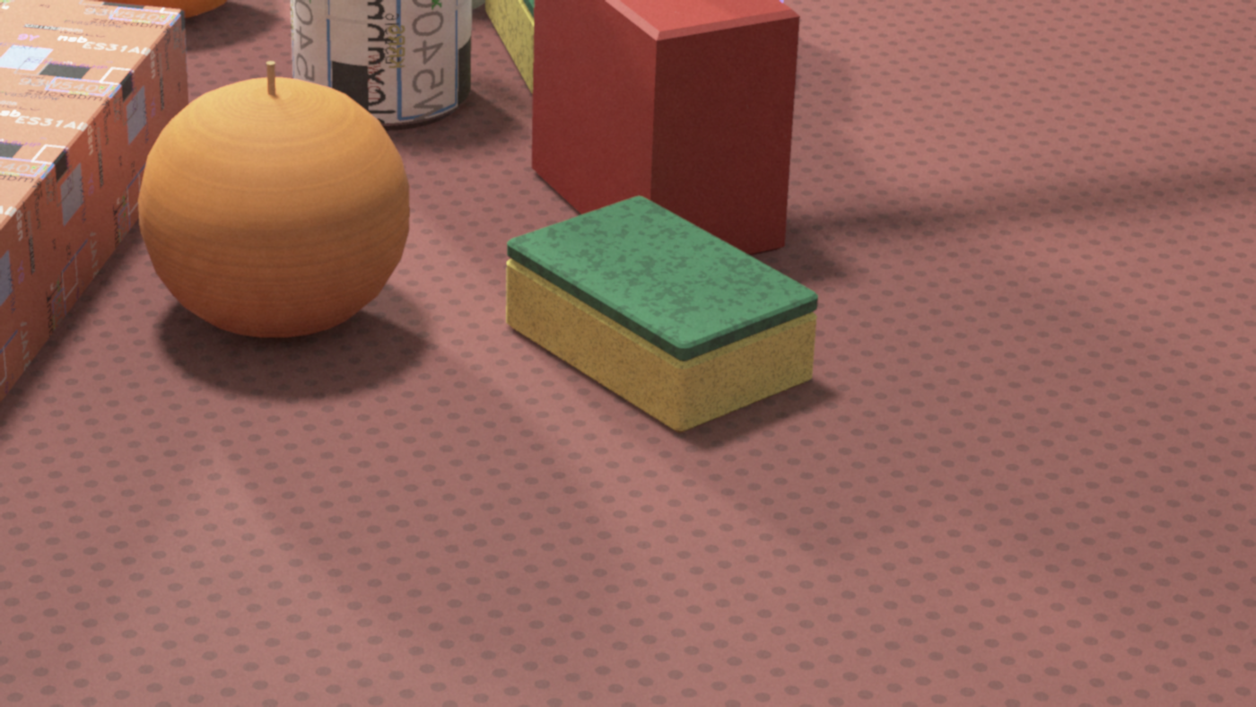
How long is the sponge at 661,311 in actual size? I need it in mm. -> 99 millimetres.
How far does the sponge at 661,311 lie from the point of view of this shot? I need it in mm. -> 830 millimetres.
